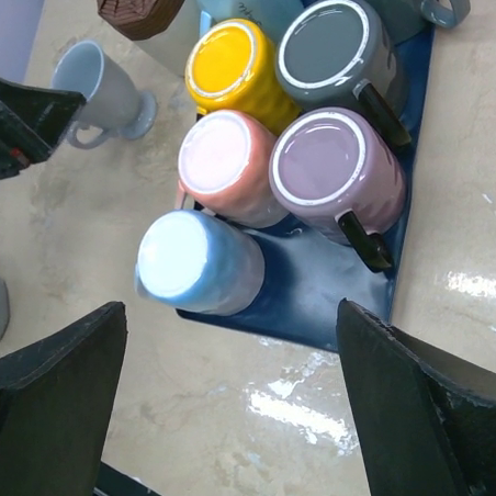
**Question:** If you set aside whichever of the dark grey mug at column 336, row 55 and the white mug at column 121, row 110 is farther from the camera, is the white mug at column 121, row 110 what remains?
**Answer:** No

**Question:** To increase the gap between the yellow mug at column 230, row 74 and the dark grey mug at column 336, row 55 by moving only the yellow mug at column 230, row 74, do I sweep it right or left in the image?
**Answer:** Left

**Question:** Suppose the yellow mug at column 230, row 74 gets carried past the dark grey mug at column 336, row 55 to its far side. Would it go right or left across the image?
**Answer:** Right

**Question:** Mirror the photo across its vertical centre line. From the white mug at column 121, row 110, which way is the lilac mug at column 338, row 178 now, left or right?
**Answer:** Left

**Question:** The white mug at column 121, row 110 gets reached by a sideways scan starting at the image centre if the scan goes which way, left or right?
**Answer:** Left

